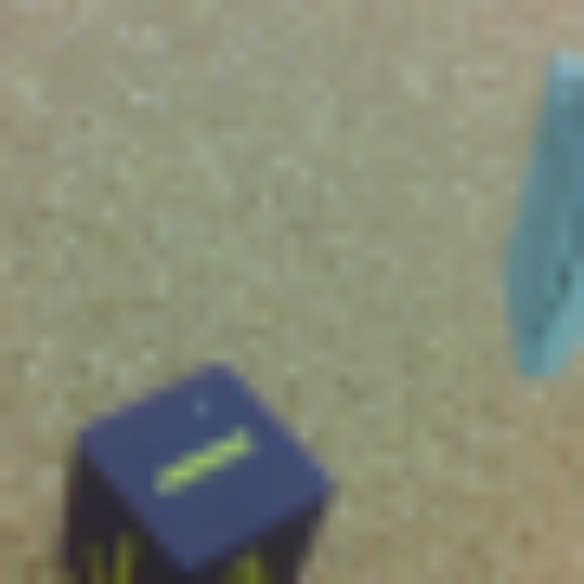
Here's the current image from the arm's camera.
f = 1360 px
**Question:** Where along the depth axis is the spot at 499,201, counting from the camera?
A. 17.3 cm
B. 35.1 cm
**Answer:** B

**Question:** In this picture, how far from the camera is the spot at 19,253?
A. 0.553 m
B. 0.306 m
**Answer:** B

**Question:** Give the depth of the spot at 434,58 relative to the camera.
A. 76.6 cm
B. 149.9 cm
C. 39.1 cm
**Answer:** C

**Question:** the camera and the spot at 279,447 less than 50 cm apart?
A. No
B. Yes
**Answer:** B

